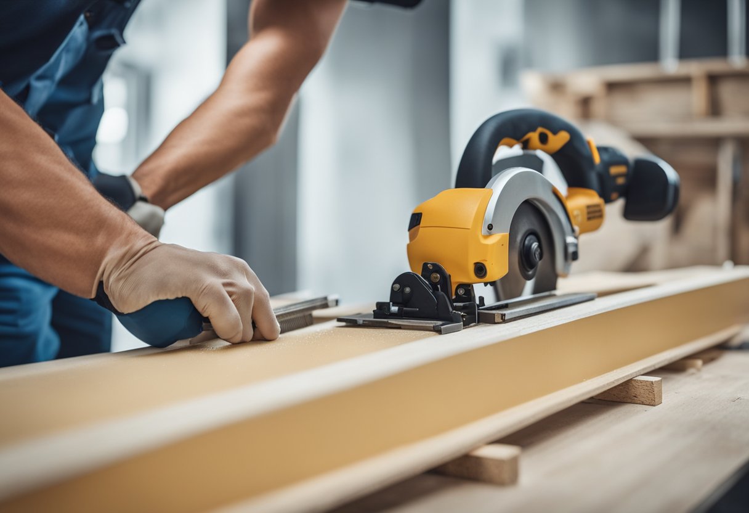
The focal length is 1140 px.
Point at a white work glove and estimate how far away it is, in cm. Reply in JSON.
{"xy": [191, 282], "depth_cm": 92.4}
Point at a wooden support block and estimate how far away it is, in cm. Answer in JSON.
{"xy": [485, 465], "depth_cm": 85.4}
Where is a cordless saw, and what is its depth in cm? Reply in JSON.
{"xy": [515, 222], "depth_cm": 109.1}
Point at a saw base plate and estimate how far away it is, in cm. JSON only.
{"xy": [485, 314], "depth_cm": 103.4}
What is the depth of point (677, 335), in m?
1.22
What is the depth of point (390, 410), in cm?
84.3
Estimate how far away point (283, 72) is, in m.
1.39
